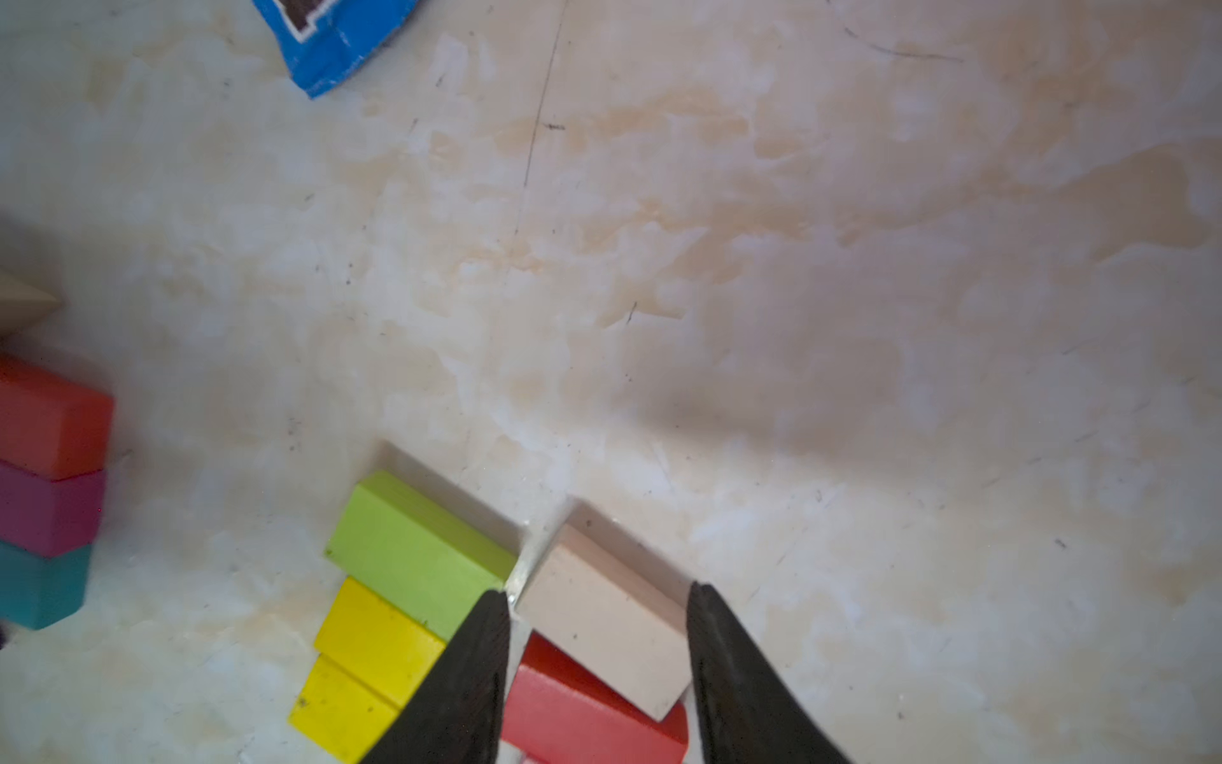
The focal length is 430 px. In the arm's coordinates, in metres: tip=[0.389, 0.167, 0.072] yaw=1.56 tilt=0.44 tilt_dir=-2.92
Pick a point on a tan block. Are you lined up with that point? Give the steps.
Tan block: pixel (587, 603)
Spot straight below the gripper: (616, 513)
Gap right in the picture ≈ -0.009 m
Gap up in the picture ≈ -0.025 m
Picture right, in the arm's axes = (cos(yaw), sin(yaw)) = (cos(1.56), sin(1.56)) = (0.011, 1.000)
Picture up, in the arm's axes = (-sin(yaw), cos(yaw)) = (-1.000, 0.011)
Move = gap right * picture right + gap up * picture up = -0.009 * (0.011, 1.000) + (-0.025) * (-1.000, 0.011) = (0.025, -0.009) m
Goal = tip + move = (0.389, 0.167) + (0.025, -0.009) = (0.414, 0.158) m
Length of the move = sqrt(0.025^2 + (-0.009)^2) = 0.027 m
Lined up (within 0.02 m)? 0.027 >= 0.02, so no
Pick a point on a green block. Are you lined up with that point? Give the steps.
Green block: pixel (401, 545)
Spot straight below the gripper: (616, 513)
Gap right in the picture ≈ -0.073 m
Gap up in the picture ≈ -0.009 m
Picture right, in the arm's axes = (cos(yaw), sin(yaw)) = (cos(1.56), sin(1.56)) = (0.011, 1.000)
Picture up, in the arm's axes = (-sin(yaw), cos(yaw)) = (-1.000, 0.011)
Move = gap right * picture right + gap up * picture up = -0.073 * (0.011, 1.000) + (-0.009) * (-1.000, 0.011) = (0.008, -0.073) m
Goal = tip + move = (0.389, 0.167) + (0.008, -0.073) = (0.397, 0.094) m
Length of the move = sqrt(0.008^2 + (-0.073)^2) = 0.073 m
Lined up (within 0.02 m)? 0.073 >= 0.02, so no
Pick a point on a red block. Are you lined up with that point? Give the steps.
Red block: pixel (570, 722)
Spot straight below the gripper: (616, 513)
Gap right in the picture ≈ -0.014 m
Gap up in the picture ≈ -0.064 m
Picture right, in the arm's axes = (cos(yaw), sin(yaw)) = (cos(1.56), sin(1.56)) = (0.011, 1.000)
Picture up, in the arm's axes = (-sin(yaw), cos(yaw)) = (-1.000, 0.011)
Move = gap right * picture right + gap up * picture up = -0.014 * (0.011, 1.000) + (-0.064) * (-1.000, 0.011) = (0.064, -0.015) m
Goal = tip + move = (0.389, 0.167) + (0.064, -0.015) = (0.453, 0.152) m
Length of the move = sqrt(0.064^2 + (-0.015)^2) = 0.066 m
Lined up (within 0.02 m)? 0.066 >= 0.02, so no
